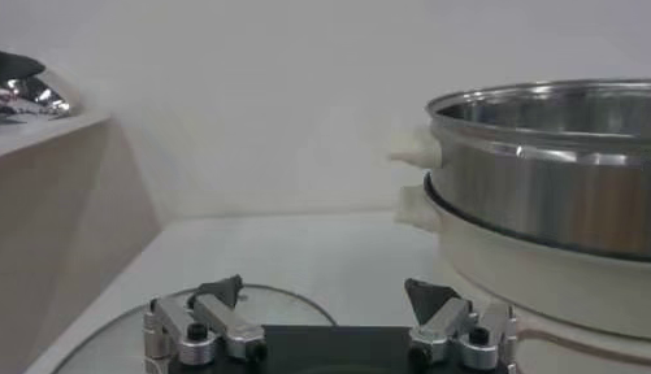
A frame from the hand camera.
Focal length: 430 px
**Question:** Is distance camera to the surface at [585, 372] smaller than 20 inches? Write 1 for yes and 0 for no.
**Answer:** 1

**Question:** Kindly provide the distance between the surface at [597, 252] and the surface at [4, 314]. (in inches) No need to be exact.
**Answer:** 42

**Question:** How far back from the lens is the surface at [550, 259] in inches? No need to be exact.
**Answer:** 11

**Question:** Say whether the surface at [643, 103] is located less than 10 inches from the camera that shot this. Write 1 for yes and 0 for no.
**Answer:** 0

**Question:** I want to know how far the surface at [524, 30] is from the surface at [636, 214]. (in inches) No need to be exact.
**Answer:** 20

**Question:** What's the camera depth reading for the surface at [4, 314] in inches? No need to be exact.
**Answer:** 34

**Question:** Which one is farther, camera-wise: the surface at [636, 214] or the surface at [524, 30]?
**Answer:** surface at [524, 30]

